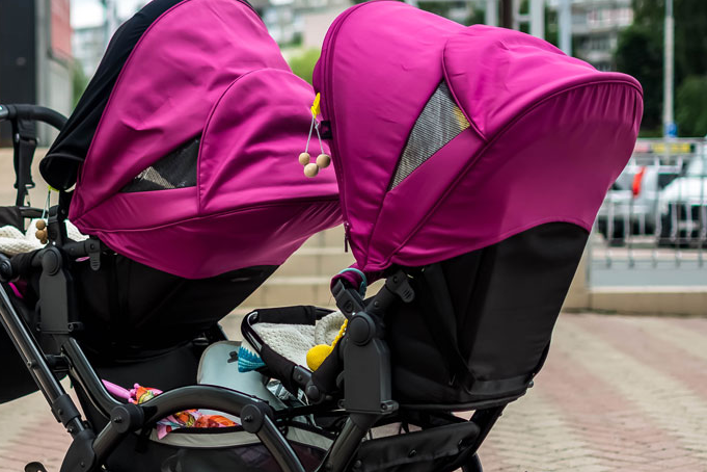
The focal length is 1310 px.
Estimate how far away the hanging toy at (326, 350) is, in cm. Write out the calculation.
Edges: (347, 321), (308, 366)
Actual span ≈ 17.2 cm
Span in pixels = √((347 − 308)² + (366 − 321)²) = 60 px
Depth = focal length × actual span / span in pixels = 1310 × 17.2 / 60 = 375.5 cm
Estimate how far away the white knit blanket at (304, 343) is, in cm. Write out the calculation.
Edges: (255, 332), (346, 319)
Actual span ≈ 27.8 cm
Span in pixels = √((346 − 255)² + (332 − 319)²) = 92 px
Depth = focal length × actual span / span in pixels = 1310 × 27.8 / 92 = 395.8 cm
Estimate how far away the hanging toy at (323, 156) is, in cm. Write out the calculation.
Edges: (315, 94), (328, 167)
Actual span ≈ 19.9 cm
Span in pixels = √((328 − 315)² + (167 − 94)²) = 74 px
Depth = focal length × actual span / span in pixels = 1310 × 19.9 / 74 = 352.3 cm
